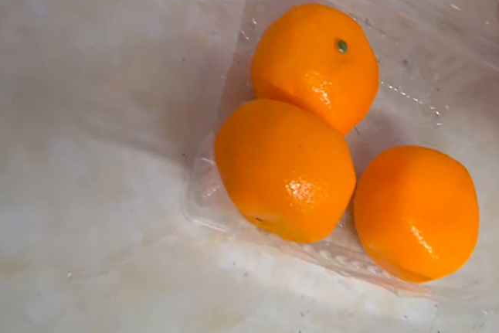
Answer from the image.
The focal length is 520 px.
hey, in this photo is the orange at 282,154 on the left or right side of the small round bright-orange fruit at 415,205?
A. left
B. right
=> A
To be placed on the small round bright-orange fruit at 415,205, does the orange at 282,154 have to go down or up in the frame?
A. down
B. up
=> A
With an aperture of 3.8 centimetres, is the gripper wide enough for the orange at 282,154?
A. Yes
B. No
=> B
